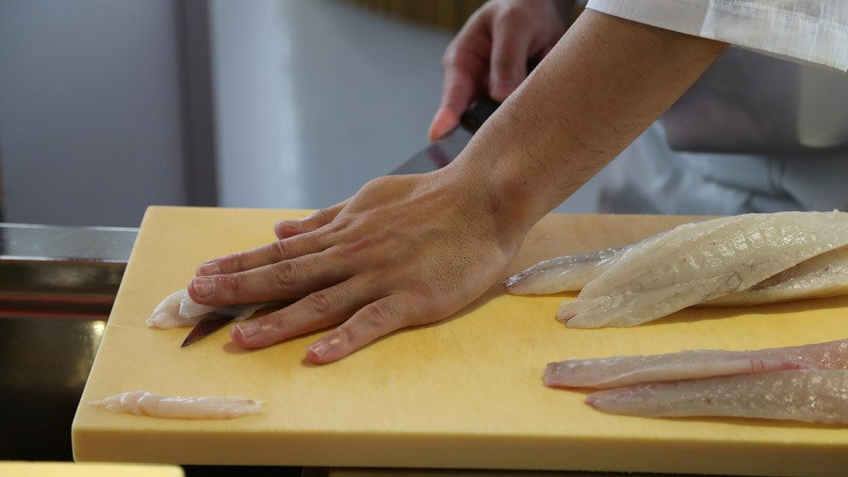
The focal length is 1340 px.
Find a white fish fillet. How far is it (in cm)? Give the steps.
Position in the image: (179, 406)
Edge pixels: (89, 402), (258, 408)
Apparent size = sqrt((258 - 89)^2 + (408 - 402)^2) = 169 px
Physical size ≈ 9.3 cm
Depth = focal length * physical size / apparent size = 1340 * 9.3 / 169 = 73.7 cm
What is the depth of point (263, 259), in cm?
84.5
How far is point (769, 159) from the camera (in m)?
1.092
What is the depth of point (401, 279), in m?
0.825
